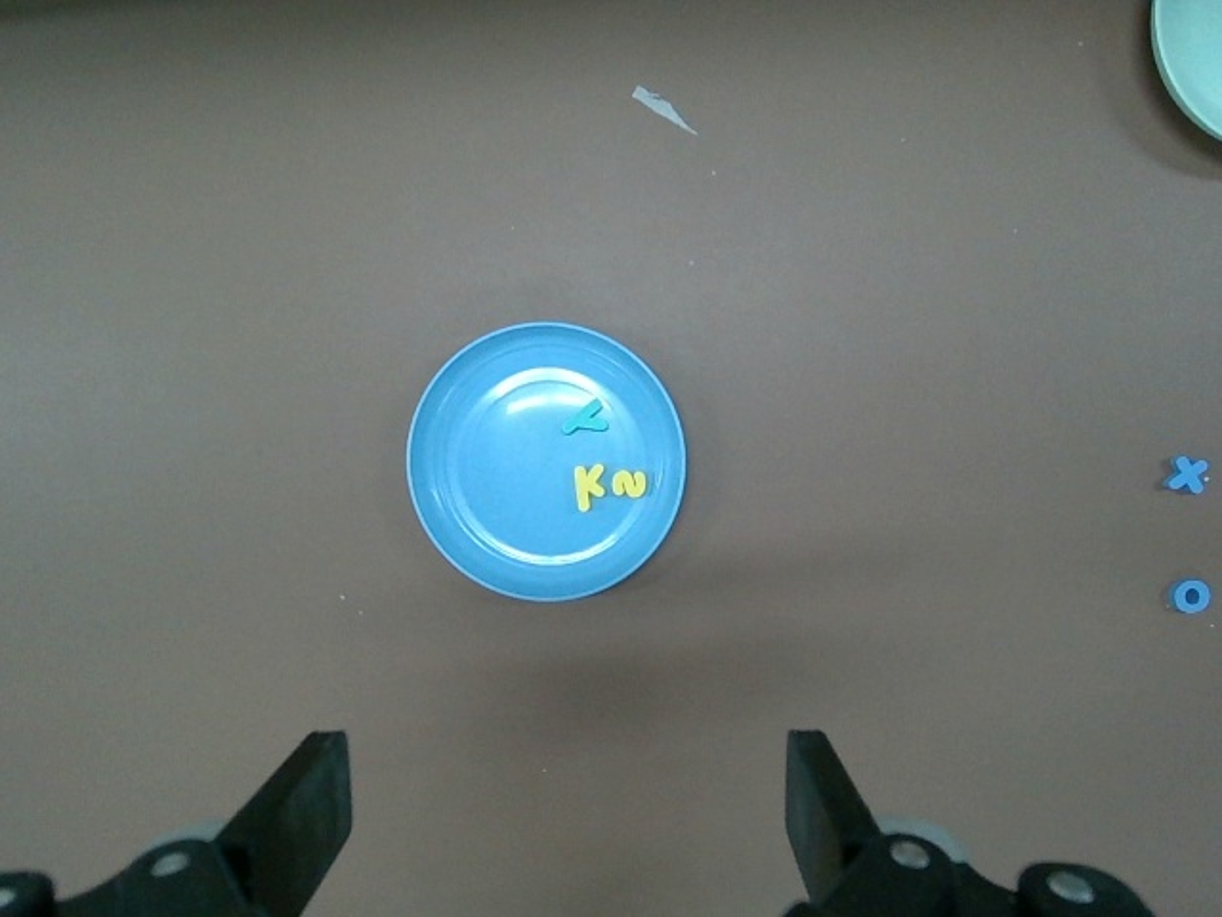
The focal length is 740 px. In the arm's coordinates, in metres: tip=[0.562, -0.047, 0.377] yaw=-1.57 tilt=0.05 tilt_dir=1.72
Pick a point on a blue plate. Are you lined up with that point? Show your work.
Blue plate: at (482, 484)
Where the gripper would land: (627, 503)
Gap right in the picture ~ -0.106 m
Gap up in the picture ~ 0.016 m
Picture right, in the arm's axes = (cos(yaw), sin(yaw)) = (cos(-1.57), sin(-1.57)) = (0.001, -1.000)
Picture up, in the arm's axes = (-sin(yaw), cos(yaw)) = (1.000, 0.001)
Move = gap right * picture right + gap up * picture up = -0.106 * (0.001, -1.000) + 0.016 * (1.000, 0.001) = (0.016, 0.106) m
New position = tip + move = (0.562, -0.047) + (0.016, 0.106) = (0.578, 0.059) m
Length of the move = sqrt(0.016**2 + 0.106**2) = 0.107 m
Lined up (within 0.02 m)? 0.107 >= 0.02, so no
